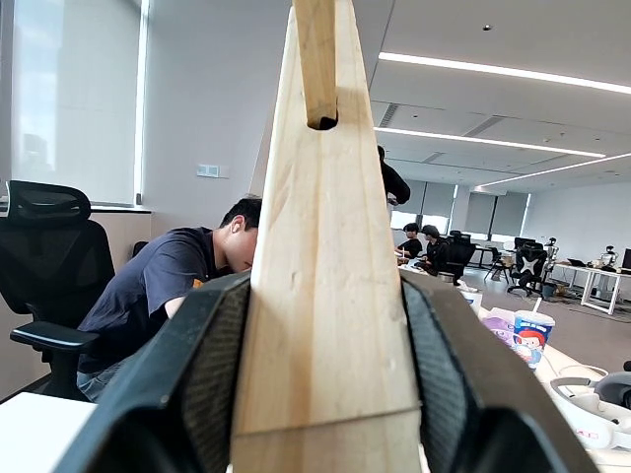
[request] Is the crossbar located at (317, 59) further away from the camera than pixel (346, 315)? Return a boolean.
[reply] true
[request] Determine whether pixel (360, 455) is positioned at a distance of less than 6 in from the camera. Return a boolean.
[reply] true
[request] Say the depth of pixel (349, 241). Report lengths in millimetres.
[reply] approximately 87 mm
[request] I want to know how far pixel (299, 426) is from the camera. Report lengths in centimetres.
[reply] approximately 6.6 cm
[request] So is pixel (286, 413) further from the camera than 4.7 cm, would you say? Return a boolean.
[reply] true
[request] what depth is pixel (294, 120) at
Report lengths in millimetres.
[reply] approximately 107 mm
